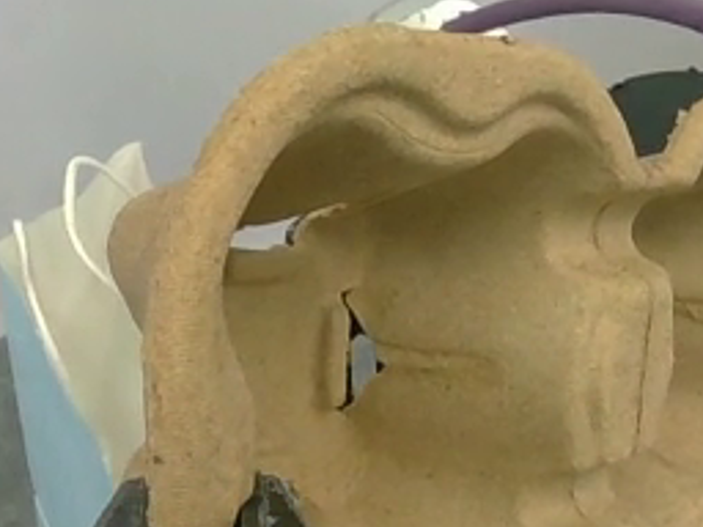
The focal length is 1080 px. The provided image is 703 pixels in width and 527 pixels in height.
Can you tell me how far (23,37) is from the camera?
2.290 feet

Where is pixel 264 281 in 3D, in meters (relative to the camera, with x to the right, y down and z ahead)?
(-0.015, 0.003, 0.179)

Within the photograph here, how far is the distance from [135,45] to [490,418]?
0.59 m

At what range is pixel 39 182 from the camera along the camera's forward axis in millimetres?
774

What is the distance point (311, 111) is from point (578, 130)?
58mm

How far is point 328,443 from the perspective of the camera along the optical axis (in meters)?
0.20

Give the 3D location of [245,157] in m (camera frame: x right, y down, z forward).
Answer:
(-0.012, -0.012, 0.121)

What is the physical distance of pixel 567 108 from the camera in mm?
165

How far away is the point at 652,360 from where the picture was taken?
0.643ft

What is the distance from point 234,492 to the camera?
124 millimetres

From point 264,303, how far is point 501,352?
0.136ft

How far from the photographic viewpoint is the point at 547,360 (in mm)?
185

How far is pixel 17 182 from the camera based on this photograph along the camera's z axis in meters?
0.77

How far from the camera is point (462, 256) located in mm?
189

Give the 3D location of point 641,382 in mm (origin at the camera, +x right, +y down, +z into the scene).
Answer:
(50, 21, 194)
